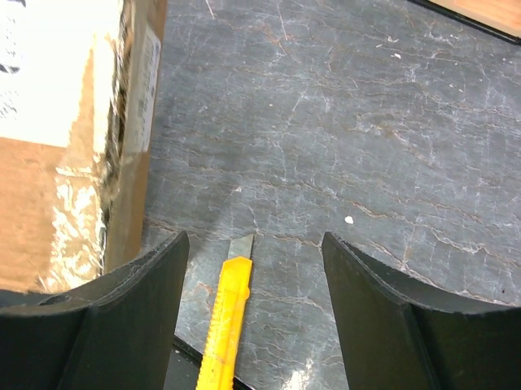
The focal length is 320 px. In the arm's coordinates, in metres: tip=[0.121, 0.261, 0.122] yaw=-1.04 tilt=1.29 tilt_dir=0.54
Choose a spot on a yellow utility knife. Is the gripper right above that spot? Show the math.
Yellow utility knife: at (217, 367)
Where the gripper would land: (258, 280)
Offset right in the image: about -0.027 m
Offset up in the image: about -0.060 m
Image right, in the arm's axes = (cos(yaw), sin(yaw)) = (cos(-1.04), sin(-1.04)) = (0.506, -0.862)
Image up, in the arm's axes = (-sin(yaw), cos(yaw)) = (0.862, 0.506)
Move = offset right * image right + offset up * image up = -0.027 * (0.506, -0.862) + (-0.060) * (0.862, 0.506) = (-0.065, -0.007) m
New position = tip + move = (0.121, 0.261) + (-0.065, -0.007) = (0.056, 0.254) m
Distance to move = sqrt((-0.065)^2 + (-0.007)^2) = 0.065 m
Lined up (within 0.02 m)? 0.065 >= 0.02, so no
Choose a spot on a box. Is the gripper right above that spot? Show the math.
Box: at (80, 58)
Where the gripper would land: (258, 280)
Offset right in the image: about -0.084 m
Offset up in the image: about 0.082 m
Image right, in the arm's axes = (cos(yaw), sin(yaw)) = (cos(-1.04), sin(-1.04)) = (0.506, -0.862)
Image up, in the arm's axes = (-sin(yaw), cos(yaw)) = (0.862, 0.506)
Move = offset right * image right + offset up * image up = -0.084 * (0.506, -0.862) + 0.082 * (0.862, 0.506) = (0.028, 0.114) m
New position = tip + move = (0.121, 0.261) + (0.028, 0.114) = (0.149, 0.375) m
Distance to move = sqrt(0.028^2 + 0.114^2) = 0.117 m
Lined up (within 0.02 m)? 0.117 >= 0.02, so no
